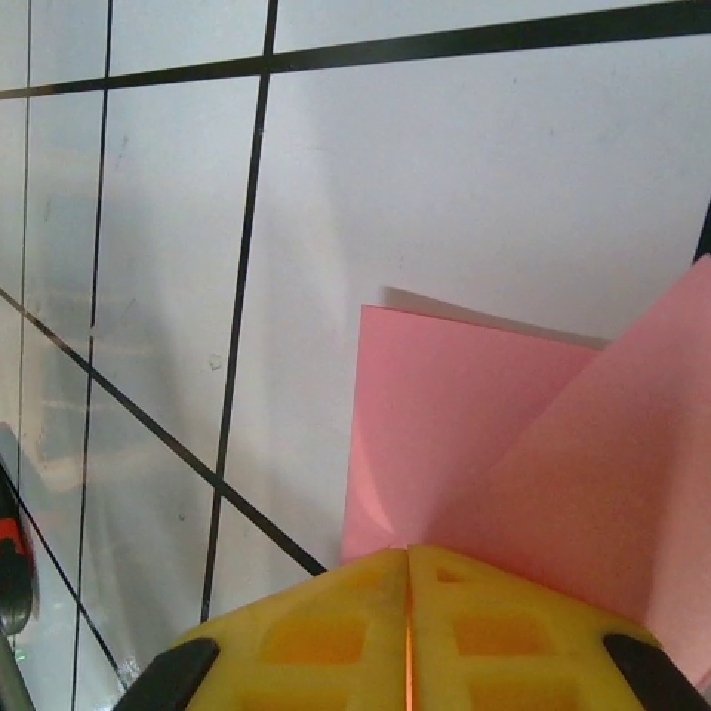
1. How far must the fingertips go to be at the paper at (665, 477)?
4.3 cm
